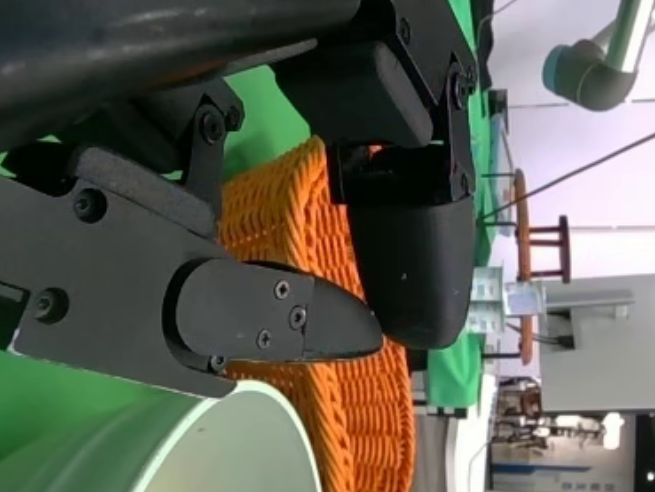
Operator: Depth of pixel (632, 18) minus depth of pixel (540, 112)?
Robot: -2.3 feet
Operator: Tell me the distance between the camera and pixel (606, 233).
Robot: 7.4 feet
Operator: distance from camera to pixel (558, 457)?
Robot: 19.4 feet
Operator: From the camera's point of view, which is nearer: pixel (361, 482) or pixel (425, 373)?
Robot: Pixel (361, 482)
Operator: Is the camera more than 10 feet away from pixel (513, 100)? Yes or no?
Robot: No
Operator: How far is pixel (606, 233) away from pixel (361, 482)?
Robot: 6.5 feet
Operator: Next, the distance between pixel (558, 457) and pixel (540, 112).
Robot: 15.3 feet
